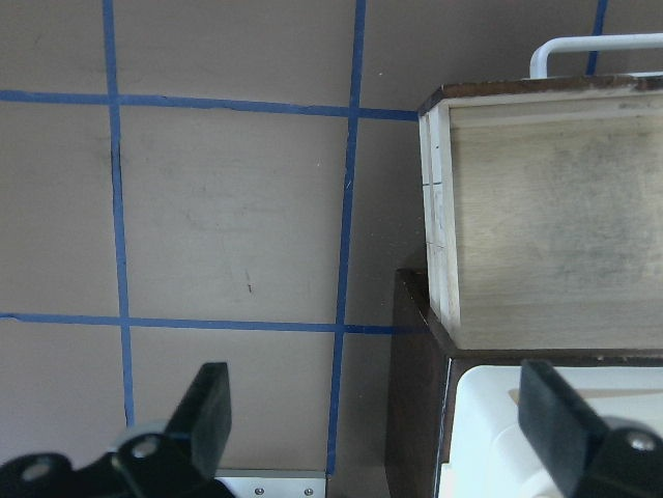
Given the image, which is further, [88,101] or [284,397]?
[284,397]

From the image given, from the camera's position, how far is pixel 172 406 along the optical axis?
1.845ft

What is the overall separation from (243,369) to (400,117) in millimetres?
328

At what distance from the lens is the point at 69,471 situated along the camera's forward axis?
0.318ft

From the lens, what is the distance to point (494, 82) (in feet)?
1.081

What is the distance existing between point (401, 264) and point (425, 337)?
15.2 cm

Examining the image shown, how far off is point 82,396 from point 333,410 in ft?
0.947

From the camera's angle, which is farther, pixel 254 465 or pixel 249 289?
pixel 254 465

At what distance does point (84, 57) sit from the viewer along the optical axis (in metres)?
0.469

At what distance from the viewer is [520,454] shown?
0.251 metres

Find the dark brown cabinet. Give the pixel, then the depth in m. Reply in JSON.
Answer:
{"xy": [413, 394], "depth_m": 0.432}

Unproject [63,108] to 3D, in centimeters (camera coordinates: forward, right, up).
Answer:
(48.0, -27.4, 13.8)

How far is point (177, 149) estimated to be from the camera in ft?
1.621

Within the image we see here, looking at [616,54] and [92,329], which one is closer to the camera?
[616,54]

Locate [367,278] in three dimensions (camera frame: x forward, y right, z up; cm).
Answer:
(53.6, 3.0, -3.4)

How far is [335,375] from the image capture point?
56.3 cm

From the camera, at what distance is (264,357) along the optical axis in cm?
55.3

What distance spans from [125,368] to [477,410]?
16.22 inches
